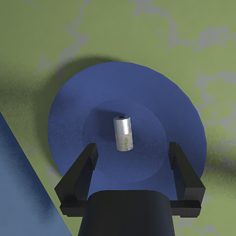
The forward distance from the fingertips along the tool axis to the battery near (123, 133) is 78 mm.
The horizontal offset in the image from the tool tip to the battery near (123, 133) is 17 mm to the left.
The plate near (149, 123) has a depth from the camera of 269 mm.
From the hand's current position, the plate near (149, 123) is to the right.
